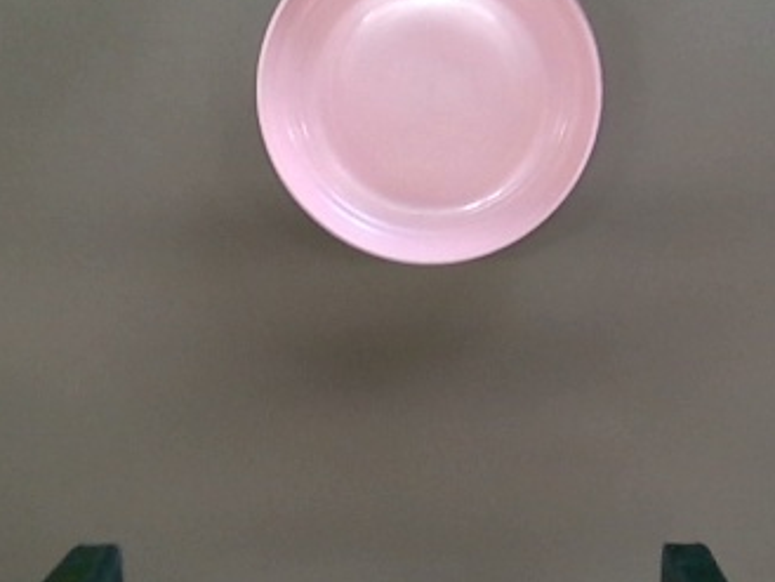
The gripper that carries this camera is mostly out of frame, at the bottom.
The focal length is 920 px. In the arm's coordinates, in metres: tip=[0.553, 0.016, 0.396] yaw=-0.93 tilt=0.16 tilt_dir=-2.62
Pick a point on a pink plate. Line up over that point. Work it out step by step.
Pink plate: pixel (427, 88)
Going straight down, the gripper lands at: (447, 160)
Error right in the picture: about -0.011 m
Error up in the picture: about 0.043 m
Picture right, in the arm's axes = (cos(yaw), sin(yaw)) = (cos(-0.93), sin(-0.93)) = (0.598, -0.802)
Picture up, in the arm's axes = (-sin(yaw), cos(yaw)) = (0.802, 0.598)
Move = error right * picture right + error up * picture up = -0.011 * (0.598, -0.802) + 0.043 * (0.802, 0.598) = (0.028, 0.035) m
New position = tip + move = (0.553, 0.016) + (0.028, 0.035) = (0.581, 0.051) m
Length of the move = sqrt(0.028^2 + 0.035^2) = 0.045 m
Lined up already (within 0.02 m)? 0.045 >= 0.02, so no
